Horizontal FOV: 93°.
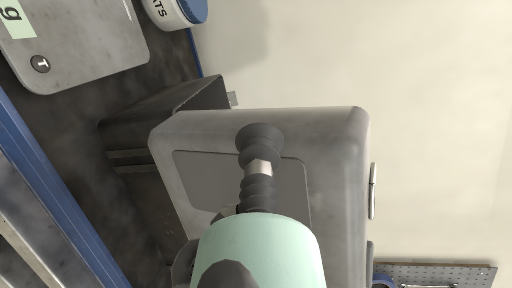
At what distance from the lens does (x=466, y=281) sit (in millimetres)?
817

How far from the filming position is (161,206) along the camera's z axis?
371 millimetres

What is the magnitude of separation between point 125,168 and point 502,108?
80.5cm

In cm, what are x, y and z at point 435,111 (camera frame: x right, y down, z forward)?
(44.3, -8.0, 60.2)

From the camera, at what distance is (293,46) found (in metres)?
0.586

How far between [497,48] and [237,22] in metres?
0.570

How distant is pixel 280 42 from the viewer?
587 mm

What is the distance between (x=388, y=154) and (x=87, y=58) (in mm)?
699

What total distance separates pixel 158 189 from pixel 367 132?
0.963ft

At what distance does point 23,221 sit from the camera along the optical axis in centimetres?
26.6

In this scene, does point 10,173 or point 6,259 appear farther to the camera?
point 6,259

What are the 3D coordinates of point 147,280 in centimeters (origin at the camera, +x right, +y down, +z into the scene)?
(-17.7, 22.2, 39.7)

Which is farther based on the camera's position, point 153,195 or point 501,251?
point 501,251

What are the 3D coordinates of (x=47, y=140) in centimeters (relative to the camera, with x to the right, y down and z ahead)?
(-22.8, -0.4, 26.7)

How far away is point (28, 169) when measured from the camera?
10.17 inches

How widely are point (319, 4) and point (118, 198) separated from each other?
1.791 feet

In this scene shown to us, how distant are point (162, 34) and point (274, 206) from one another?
1.696ft

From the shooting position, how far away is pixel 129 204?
37.3 cm

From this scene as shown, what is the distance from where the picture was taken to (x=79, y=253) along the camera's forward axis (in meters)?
0.321

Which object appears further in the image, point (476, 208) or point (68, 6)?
point (476, 208)

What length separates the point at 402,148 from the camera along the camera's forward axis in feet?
2.168

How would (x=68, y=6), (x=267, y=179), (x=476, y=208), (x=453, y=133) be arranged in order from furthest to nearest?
(x=476, y=208) > (x=453, y=133) > (x=68, y=6) > (x=267, y=179)

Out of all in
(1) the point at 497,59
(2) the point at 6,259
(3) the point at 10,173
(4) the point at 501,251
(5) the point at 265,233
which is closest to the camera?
(5) the point at 265,233
